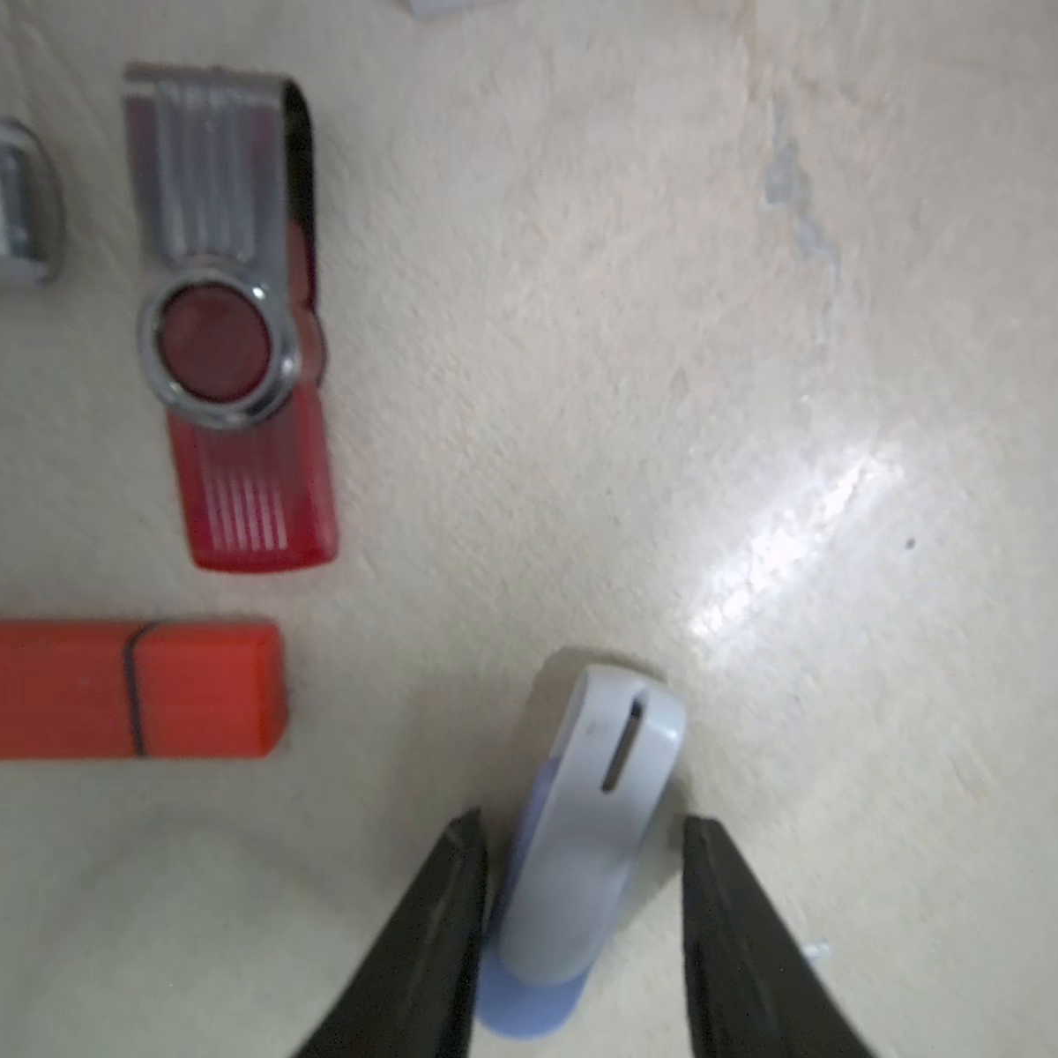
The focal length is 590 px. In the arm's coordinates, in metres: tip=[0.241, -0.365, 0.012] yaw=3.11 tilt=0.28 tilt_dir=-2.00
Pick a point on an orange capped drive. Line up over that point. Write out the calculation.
Orange capped drive: at (55, 693)
Spot straight below the gripper: (594, 849)
Gap right in the image ≈ -0.069 m
Gap up in the image ≈ 0.034 m
Image right, in the arm's axes = (cos(yaw), sin(yaw)) = (cos(3.11), sin(3.11)) = (-1.000, 0.032)
Image up, in the arm's axes = (-sin(yaw), cos(yaw)) = (-0.032, -1.000)
Move = gap right * image right + gap up * image up = -0.069 * (-1.000, 0.032) + 0.034 * (-0.032, -1.000) = (0.068, -0.036) m
Target = tip + move = (0.241, -0.365) + (0.068, -0.036) = (0.309, -0.401) m
Length of the move = sqrt(0.068^2 + (-0.036)^2) = 0.077 m
Lined up before the move (within 0.02 m)? 0.077 >= 0.02, so no
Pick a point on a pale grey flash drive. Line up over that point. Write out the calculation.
Pale grey flash drive: at (587, 852)
Spot straight below the gripper: (594, 849)
Gap right in the image ≈ -0.002 m
Gap up in the image ≈ 0.009 m
Image right, in the arm's axes = (cos(yaw), sin(yaw)) = (cos(3.11), sin(3.11)) = (-1.000, 0.032)
Image up, in the arm's axes = (-sin(yaw), cos(yaw)) = (-0.032, -1.000)
Move = gap right * image right + gap up * image up = -0.002 * (-1.000, 0.032) + 0.009 * (-0.032, -1.000) = (0.002, -0.009) m
Target = tip + move = (0.241, -0.365) + (0.002, -0.009) = (0.243, -0.374) m
Length of the move = sqrt(0.002^2 + (-0.009)^2) = 0.009 m
Lined up before the move (within 0.02 m)? 0.009 < 0.02, so yes
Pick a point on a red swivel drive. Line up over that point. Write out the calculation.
Red swivel drive: at (237, 367)
Spot straight below the gripper: (594, 849)
Gap right in the image ≈ -0.043 m
Gap up in the image ≈ 0.072 m
Image right, in the arm's axes = (cos(yaw), sin(yaw)) = (cos(3.11), sin(3.11)) = (-1.000, 0.032)
Image up, in the arm's axes = (-sin(yaw), cos(yaw)) = (-0.032, -1.000)
Move = gap right * image right + gap up * image up = -0.043 * (-1.000, 0.032) + 0.072 * (-0.032, -1.000) = (0.041, -0.073) m
Target = tip + move = (0.241, -0.365) + (0.041, -0.073) = (0.282, -0.438) m
Length of the move = sqrt(0.041^2 + (-0.073)^2) = 0.084 m
Lined up before the move (within 0.02 m)? 0.084 >= 0.02, so no
